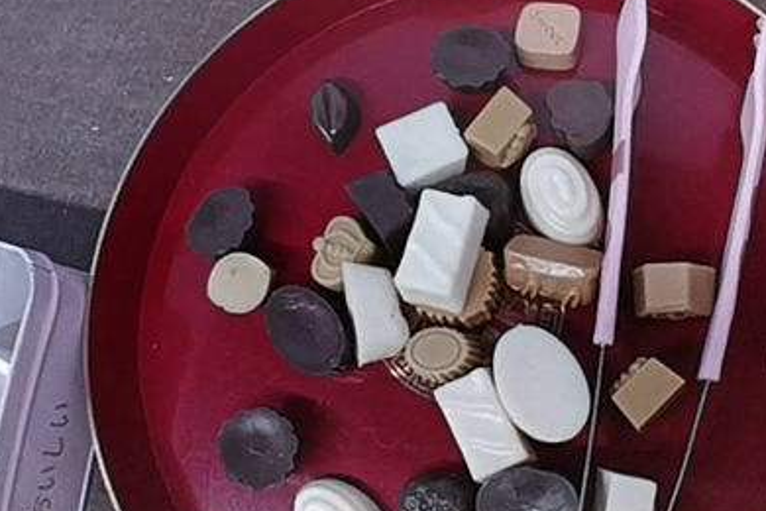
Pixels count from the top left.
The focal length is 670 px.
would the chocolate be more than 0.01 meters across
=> yes
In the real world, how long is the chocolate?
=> Around 0.036 meters, longest side.
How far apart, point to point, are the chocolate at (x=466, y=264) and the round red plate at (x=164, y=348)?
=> roughly 0.136 meters
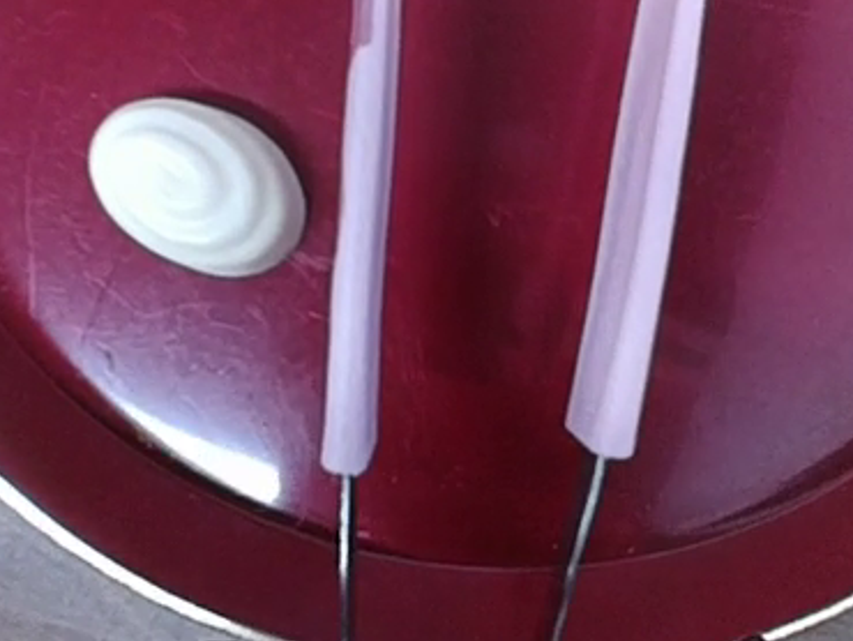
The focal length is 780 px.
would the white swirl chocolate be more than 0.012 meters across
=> yes
